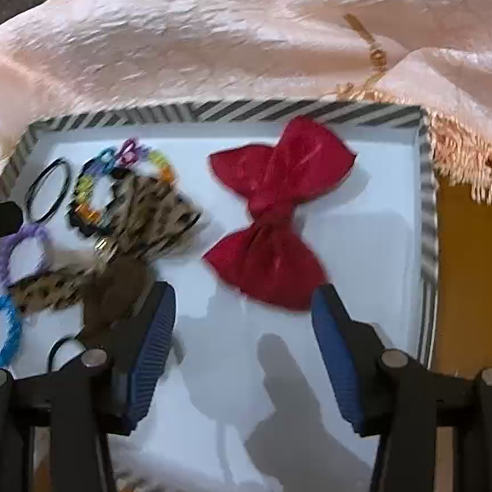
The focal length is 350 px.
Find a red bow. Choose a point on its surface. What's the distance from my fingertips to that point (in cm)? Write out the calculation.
Where the fingertips would meet: at (243, 297), depth ≈ 12.9 cm
Red bow: at (273, 212), depth ≈ 18.6 cm
Forward = object depth − fingertip depth = 18.6 − 12.9 = 5.7 cm
Right of the fingertips ≈ 1.6 cm
Down from the fingertips ≈ -3.1 cm
Distance = √(forward² + right² + down²) = √(5.7² + 1.6² + (-3.1)²) = 6.7 cm
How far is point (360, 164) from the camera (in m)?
0.204
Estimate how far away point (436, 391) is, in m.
0.065
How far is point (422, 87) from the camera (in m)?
0.203
